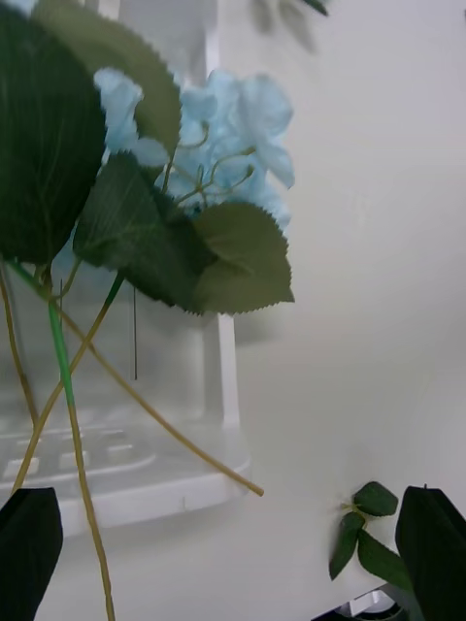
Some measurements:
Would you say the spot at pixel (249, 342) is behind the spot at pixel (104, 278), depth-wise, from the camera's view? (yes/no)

yes

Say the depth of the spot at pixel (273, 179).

roughly 37.1 cm

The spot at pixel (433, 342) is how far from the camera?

roughly 42.6 cm

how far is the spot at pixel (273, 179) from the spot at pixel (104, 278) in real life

roughly 19.2 cm

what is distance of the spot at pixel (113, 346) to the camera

roughly 28.1 cm

